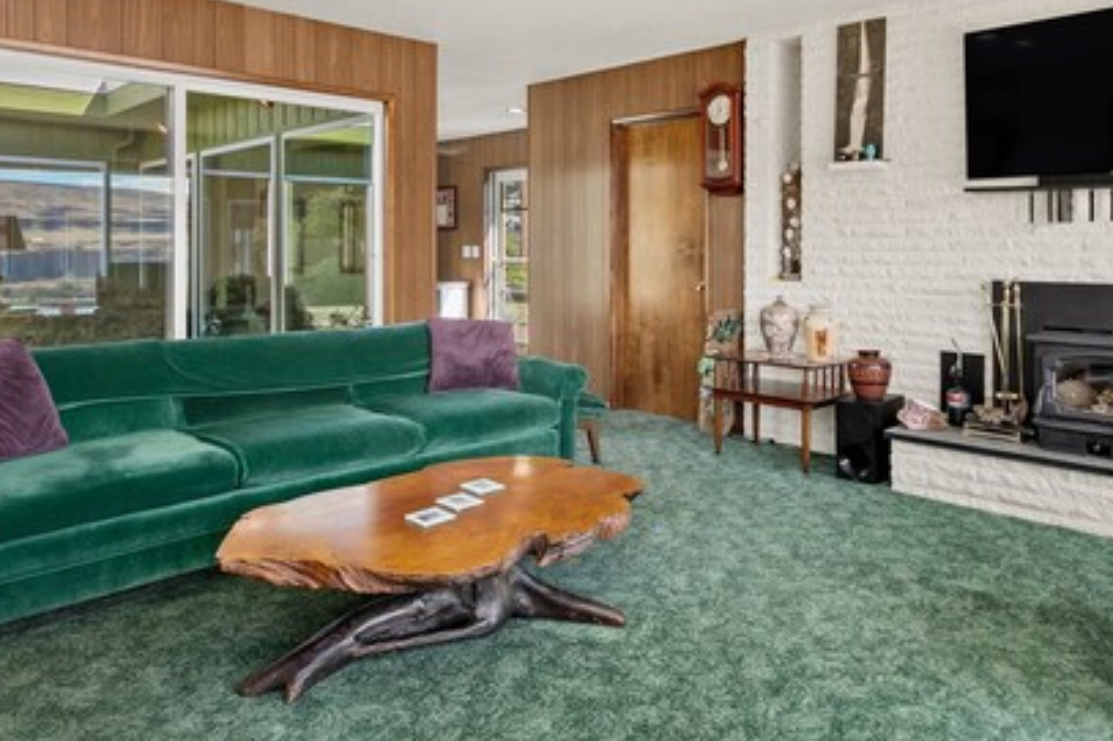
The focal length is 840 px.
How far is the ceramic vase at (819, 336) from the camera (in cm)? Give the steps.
Edge pixels: (818, 305), (820, 360)
Real size ≈ 31.1 cm
Size in the image = √((820 - 818)² + (360 - 305)²) = 55 px
Depth = focal length × real size / size in the image = 840 × 31.1 / 55 = 475.0 cm
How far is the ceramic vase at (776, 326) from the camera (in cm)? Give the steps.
Edge pixels: (778, 296), (778, 356)
Real size ≈ 34.2 cm
Size in the image = 356 - 296 = 60 px
Depth = focal length × real size / size in the image = 840 × 34.2 / 60 = 478.8 cm
